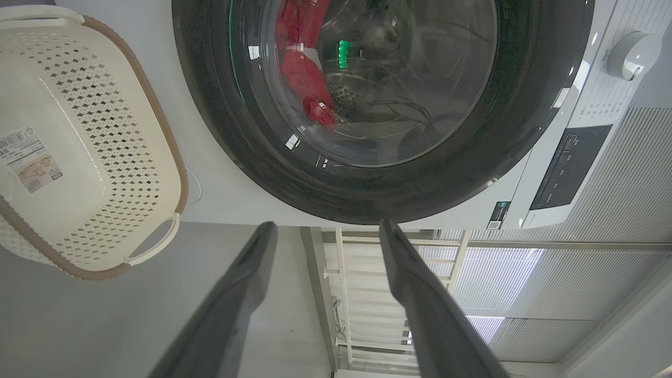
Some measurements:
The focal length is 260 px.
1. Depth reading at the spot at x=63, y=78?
35.5 centimetres
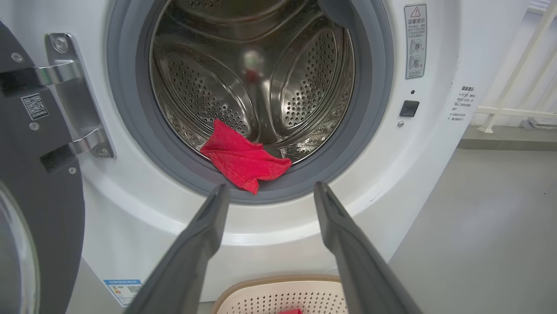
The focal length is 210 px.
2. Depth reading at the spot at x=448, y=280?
61.9 centimetres
